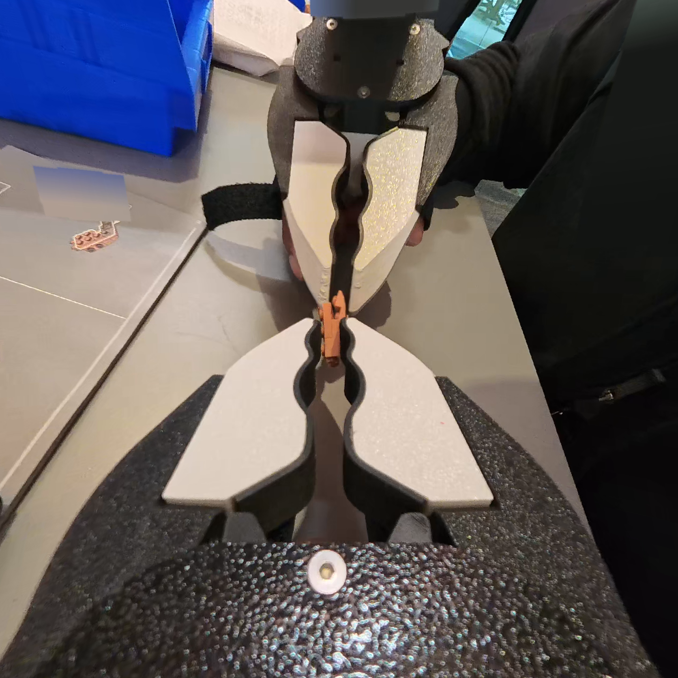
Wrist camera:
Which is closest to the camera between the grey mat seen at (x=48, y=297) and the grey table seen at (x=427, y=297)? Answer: The grey mat is in front.
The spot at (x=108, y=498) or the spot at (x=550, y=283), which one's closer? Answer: The spot at (x=108, y=498), it seems.
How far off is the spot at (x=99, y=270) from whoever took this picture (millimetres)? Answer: 179 mm from the camera.
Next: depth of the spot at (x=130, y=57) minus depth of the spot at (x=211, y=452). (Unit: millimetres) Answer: 126 mm more distance.
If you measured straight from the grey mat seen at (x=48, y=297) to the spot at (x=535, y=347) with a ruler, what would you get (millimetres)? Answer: Roughly 326 mm.
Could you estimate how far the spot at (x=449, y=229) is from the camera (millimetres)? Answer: 333 mm, roughly.
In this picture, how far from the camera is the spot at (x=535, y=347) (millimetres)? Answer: It's roughly 271 mm from the lens.
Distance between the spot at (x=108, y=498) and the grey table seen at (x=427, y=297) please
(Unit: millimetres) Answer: Straight line: 242 mm.
